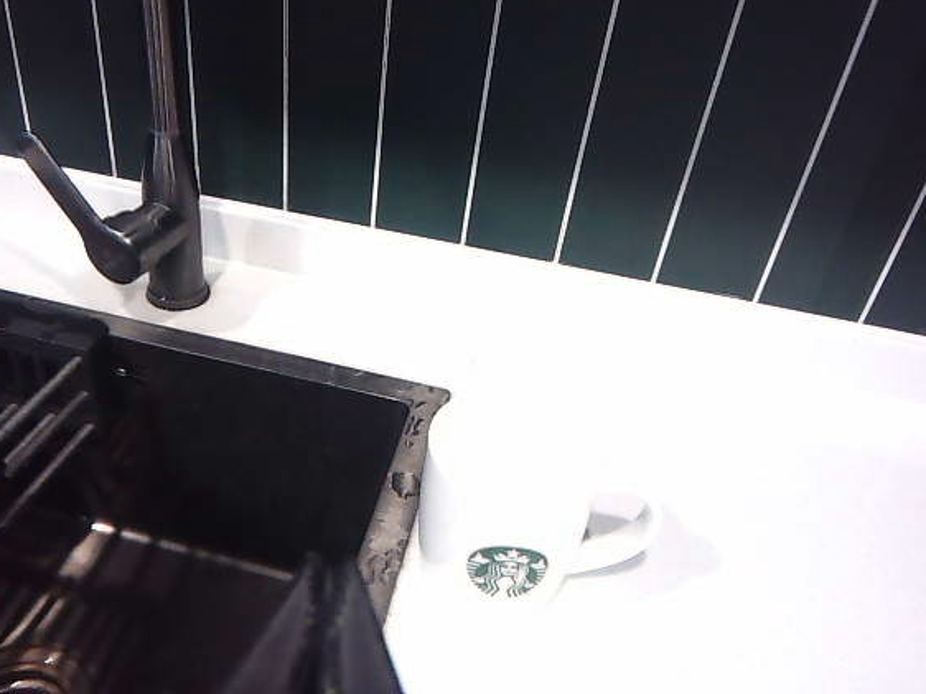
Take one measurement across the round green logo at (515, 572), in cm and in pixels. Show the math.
Physical size ≈ 3.8 cm
Opposite edges: (467, 572), (546, 572)
Size in the image = 546 − 467 = 79 px
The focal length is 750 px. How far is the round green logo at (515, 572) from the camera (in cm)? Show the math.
Depth = focal length × physical size ÷ size in the image = 750 × 3.8 ÷ 79 = 36.1 cm
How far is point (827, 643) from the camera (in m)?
0.40
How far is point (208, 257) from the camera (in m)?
0.67
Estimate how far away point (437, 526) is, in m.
0.37
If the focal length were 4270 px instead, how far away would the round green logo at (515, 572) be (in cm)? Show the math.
Depth = focal length × physical size ÷ size in the image = 4270 × 3.8 ÷ 79 = 205.4 cm
